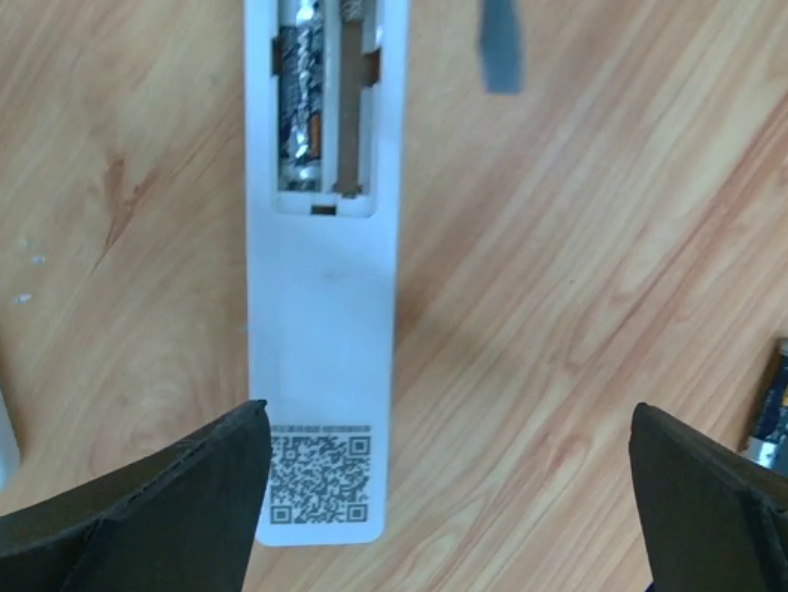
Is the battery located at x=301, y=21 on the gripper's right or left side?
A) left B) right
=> A
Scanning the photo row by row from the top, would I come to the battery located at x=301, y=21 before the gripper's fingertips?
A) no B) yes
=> B
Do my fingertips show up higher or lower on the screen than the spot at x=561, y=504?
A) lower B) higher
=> B
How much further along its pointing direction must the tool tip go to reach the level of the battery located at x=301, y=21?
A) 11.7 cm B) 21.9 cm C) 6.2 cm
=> C
